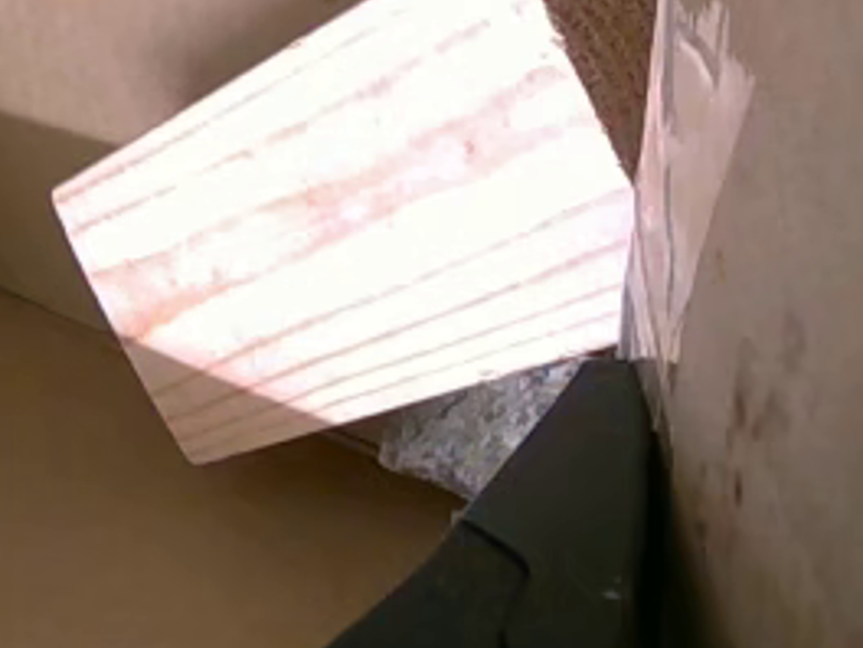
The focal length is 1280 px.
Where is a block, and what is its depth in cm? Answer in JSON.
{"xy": [380, 227], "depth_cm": 20.3}
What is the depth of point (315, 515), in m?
0.261
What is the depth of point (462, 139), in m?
0.189
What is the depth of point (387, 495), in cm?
26.7
